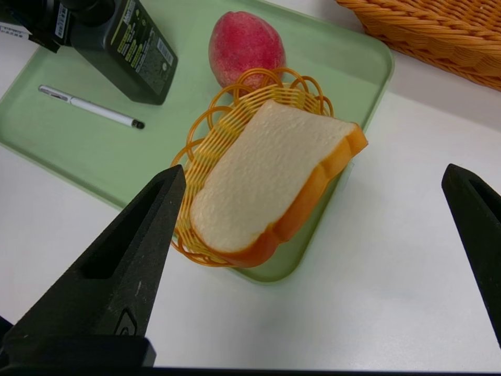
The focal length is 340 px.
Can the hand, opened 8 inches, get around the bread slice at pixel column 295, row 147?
Yes
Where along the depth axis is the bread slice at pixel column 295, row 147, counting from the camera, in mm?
253 millimetres
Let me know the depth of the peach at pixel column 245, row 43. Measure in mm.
289 millimetres
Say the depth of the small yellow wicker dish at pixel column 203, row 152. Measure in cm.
29.8 centimetres
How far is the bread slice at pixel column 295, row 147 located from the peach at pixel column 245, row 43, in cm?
10.9 centimetres
